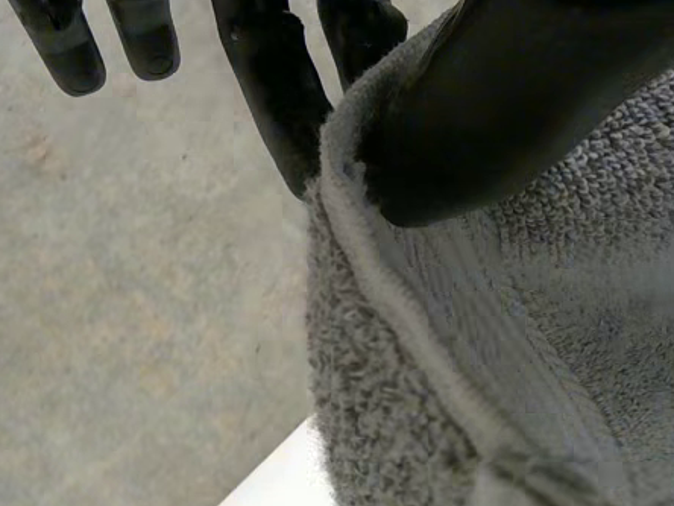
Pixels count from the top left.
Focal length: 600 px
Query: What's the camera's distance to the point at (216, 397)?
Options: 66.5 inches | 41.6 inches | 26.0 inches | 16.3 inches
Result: 26.0 inches
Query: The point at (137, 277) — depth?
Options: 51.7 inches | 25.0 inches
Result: 25.0 inches
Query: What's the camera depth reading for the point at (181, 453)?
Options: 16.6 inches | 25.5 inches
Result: 25.5 inches
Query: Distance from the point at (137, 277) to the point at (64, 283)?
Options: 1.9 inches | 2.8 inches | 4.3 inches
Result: 2.8 inches
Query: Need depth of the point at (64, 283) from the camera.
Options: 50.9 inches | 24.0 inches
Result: 24.0 inches
